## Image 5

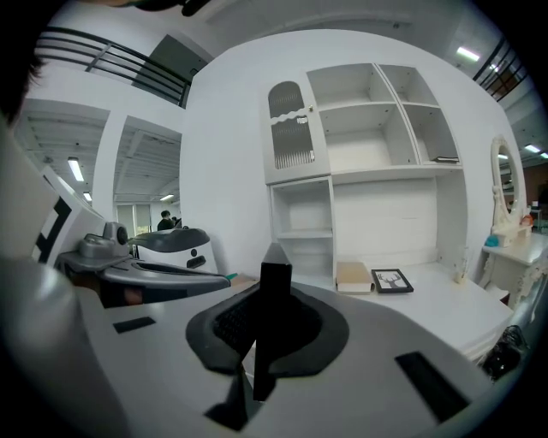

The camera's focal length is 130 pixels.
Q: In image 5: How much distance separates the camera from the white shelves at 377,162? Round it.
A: 60 cm
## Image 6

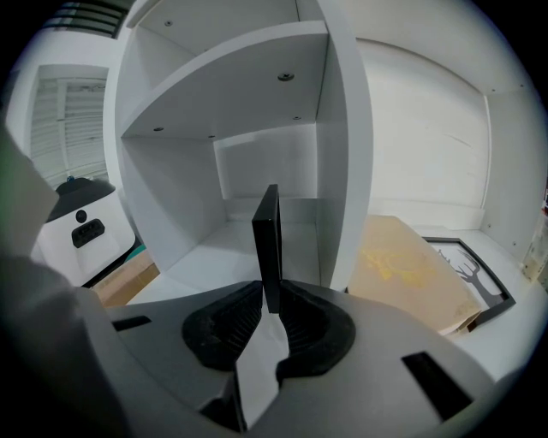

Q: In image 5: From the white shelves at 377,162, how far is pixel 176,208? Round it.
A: 614 cm
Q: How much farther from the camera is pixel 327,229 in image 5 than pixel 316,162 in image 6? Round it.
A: 37 cm
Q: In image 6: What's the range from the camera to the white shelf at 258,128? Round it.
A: 25 cm
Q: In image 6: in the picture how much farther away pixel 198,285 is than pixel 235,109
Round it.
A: 3 cm
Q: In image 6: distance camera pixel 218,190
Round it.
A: 34 cm
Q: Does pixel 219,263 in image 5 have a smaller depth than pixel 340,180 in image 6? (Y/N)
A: N
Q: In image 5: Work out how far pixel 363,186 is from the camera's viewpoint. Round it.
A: 65 cm
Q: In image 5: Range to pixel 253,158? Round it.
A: 92 cm
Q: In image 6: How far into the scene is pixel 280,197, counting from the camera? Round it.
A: 33 cm
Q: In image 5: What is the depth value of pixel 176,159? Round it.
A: 230 cm
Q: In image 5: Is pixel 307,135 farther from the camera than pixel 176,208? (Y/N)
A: N
